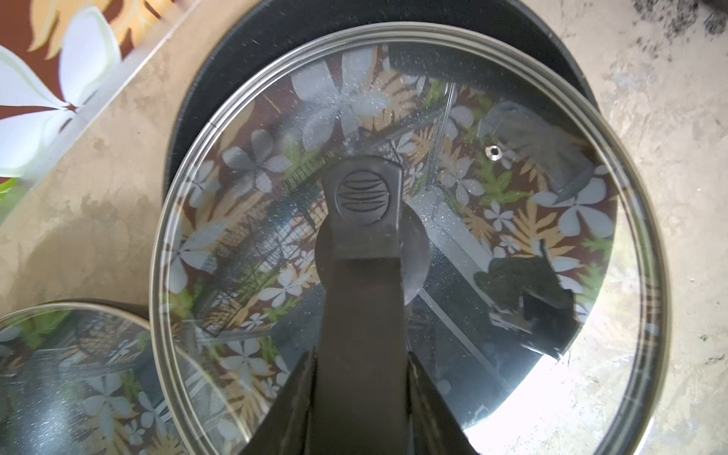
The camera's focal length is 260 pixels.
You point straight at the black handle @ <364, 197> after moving zero centimetres right and five centimetres up.
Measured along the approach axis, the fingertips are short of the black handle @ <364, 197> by four centimetres.
